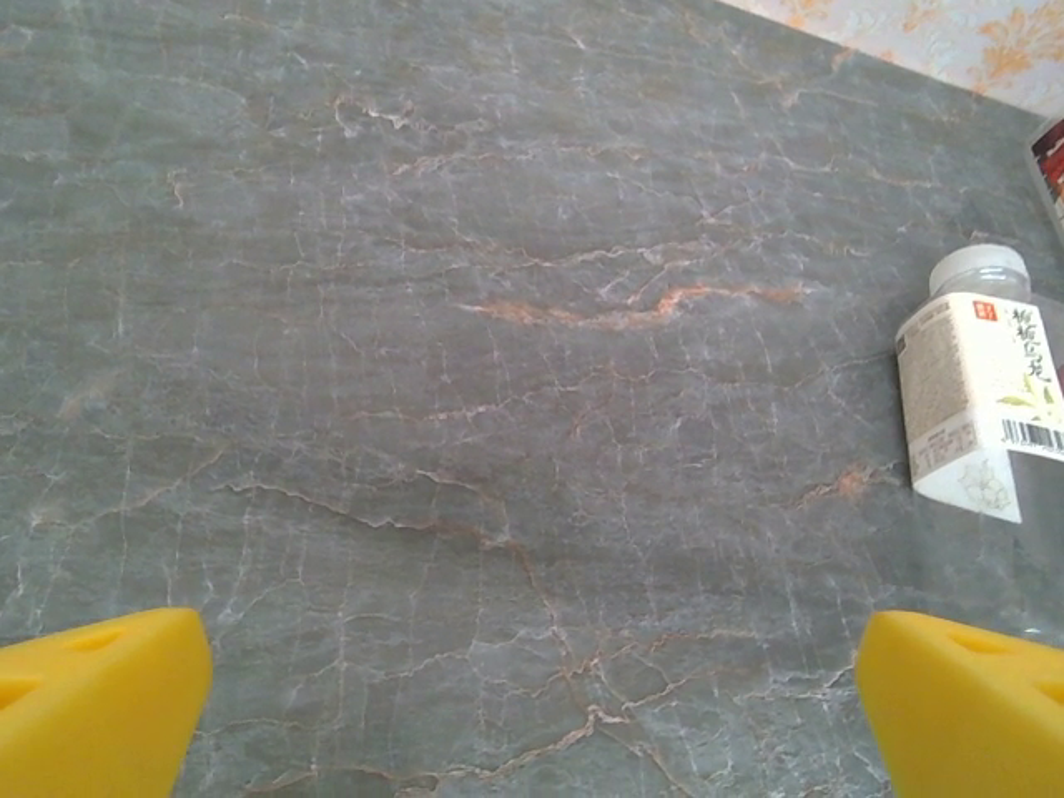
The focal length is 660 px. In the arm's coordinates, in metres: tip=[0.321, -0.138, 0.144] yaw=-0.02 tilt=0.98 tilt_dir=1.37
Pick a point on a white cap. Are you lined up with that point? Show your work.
White cap: at (985, 256)
Where the gripper would land, going straight down: (431, 708)
Gap right in the picture ≈ 0.244 m
Gap up in the picture ≈ 0.194 m
Picture right, in the arm's axes = (cos(yaw), sin(yaw)) = (cos(-0.02), sin(-0.02)) = (1.000, -0.020)
Picture up, in the arm's axes = (-sin(yaw), cos(yaw)) = (0.020, 1.000)
Move = gap right × picture right + gap up × picture up = 0.244 × (1.000, -0.020) + 0.194 × (0.020, 1.000) = (0.248, 0.189) m
Goal = tip + move = (0.321, -0.138) + (0.248, 0.189) = (0.569, 0.051) m
Length of the move = √(0.248² + 0.189²) = 0.312 m
Lined up (within 0.02 m)? 0.312 ≥ 0.02, so no
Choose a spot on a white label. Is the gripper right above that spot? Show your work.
White label: at (981, 386)
Where the gripper would land, going straight down: (431, 708)
Gap right in the picture ≈ 0.207 m
Gap up in the picture ≈ 0.116 m
Picture right, in the arm's axes = (cos(yaw), sin(yaw)) = (cos(-0.02), sin(-0.02)) = (1.000, -0.020)
Picture up, in the arm's axes = (-sin(yaw), cos(yaw)) = (0.020, 1.000)
Move = gap right × picture right + gap up × picture up = 0.207 × (1.000, -0.020) + 0.116 × (0.020, 1.000) = (0.209, 0.112) m
Goal = tip + move = (0.321, -0.138) + (0.209, 0.112) = (0.530, -0.026) m
Length of the move = √(0.209² + 0.112²) = 0.237 m
Lined up (within 0.02 m)? 0.237 ≥ 0.02, so no
